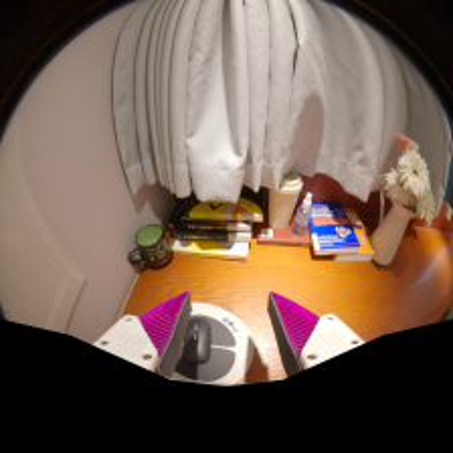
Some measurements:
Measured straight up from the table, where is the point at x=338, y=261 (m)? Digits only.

0.000

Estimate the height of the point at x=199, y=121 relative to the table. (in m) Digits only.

0.345

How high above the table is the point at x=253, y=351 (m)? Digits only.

0.000

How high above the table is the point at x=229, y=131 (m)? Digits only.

0.321

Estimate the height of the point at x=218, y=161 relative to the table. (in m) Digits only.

0.270

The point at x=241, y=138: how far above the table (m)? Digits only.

0.311

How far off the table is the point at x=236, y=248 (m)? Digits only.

0.026

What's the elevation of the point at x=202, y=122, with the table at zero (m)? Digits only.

0.341

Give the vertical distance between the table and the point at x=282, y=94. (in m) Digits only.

0.395

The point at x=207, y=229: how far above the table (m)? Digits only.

0.061

